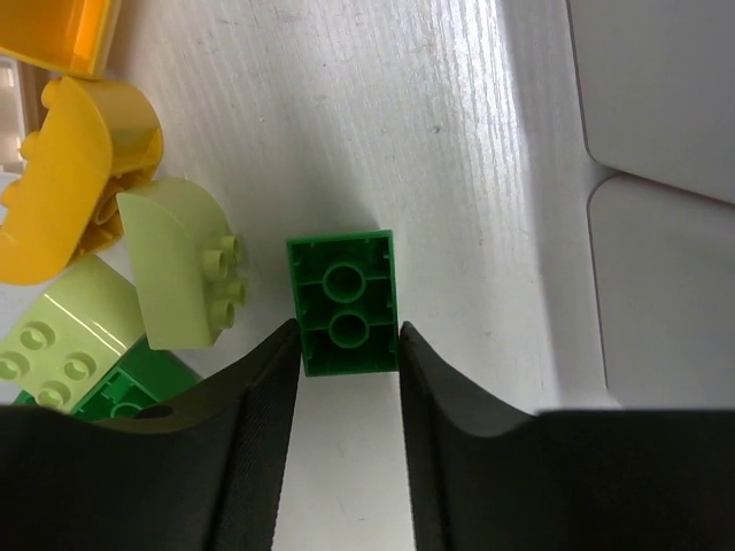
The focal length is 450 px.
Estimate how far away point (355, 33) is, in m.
0.133
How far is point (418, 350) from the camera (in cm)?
11.5
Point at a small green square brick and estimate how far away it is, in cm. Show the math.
Location: (342, 274)
Edges: (297, 307), (395, 300)
Size in pixels = sqrt((395 - 297)^2 + (307 - 300)^2) = 98 px
Actual size: about 3.1 cm
Depth = focal length * actual size / size in pixels = 450 * 3.1 / 98 = 14.2 cm
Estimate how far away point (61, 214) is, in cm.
12.0
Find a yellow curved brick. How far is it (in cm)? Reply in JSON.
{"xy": [95, 148], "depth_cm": 11.4}
